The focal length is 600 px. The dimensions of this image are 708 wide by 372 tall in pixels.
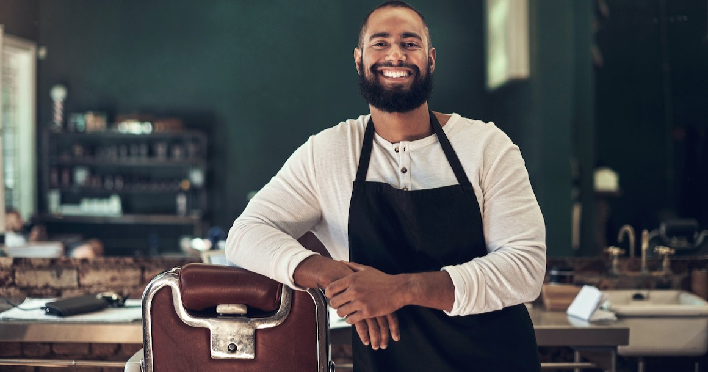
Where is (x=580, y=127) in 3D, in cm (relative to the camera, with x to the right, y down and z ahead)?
(153, -39, 407)

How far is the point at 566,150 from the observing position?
3.99 metres

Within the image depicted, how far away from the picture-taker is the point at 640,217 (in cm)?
379

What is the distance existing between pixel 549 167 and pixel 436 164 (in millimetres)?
2611

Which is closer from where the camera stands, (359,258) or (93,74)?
(359,258)

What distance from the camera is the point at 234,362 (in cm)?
137

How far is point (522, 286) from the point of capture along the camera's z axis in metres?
1.39

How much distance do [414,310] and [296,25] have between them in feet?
8.22

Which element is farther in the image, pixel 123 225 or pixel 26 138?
pixel 123 225

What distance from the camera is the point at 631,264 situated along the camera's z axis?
2.87 metres

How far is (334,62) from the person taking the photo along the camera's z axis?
4.35 metres

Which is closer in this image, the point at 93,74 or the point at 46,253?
the point at 46,253

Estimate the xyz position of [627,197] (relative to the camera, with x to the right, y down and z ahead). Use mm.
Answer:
(1827, 78, 4027)

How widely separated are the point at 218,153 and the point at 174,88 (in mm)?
784

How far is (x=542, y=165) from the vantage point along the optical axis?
397 cm

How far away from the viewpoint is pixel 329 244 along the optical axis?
5.66 ft

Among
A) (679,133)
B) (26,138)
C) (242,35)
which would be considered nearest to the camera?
(679,133)

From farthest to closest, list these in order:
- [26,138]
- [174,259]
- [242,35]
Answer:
[26,138] > [242,35] > [174,259]

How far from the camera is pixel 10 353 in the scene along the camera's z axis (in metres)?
2.71

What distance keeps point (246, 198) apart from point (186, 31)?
1590 mm

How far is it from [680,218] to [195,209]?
4402 millimetres

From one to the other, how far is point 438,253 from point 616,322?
45.8 inches

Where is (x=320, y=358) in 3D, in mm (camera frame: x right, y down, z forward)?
(-77, 391, 1366)
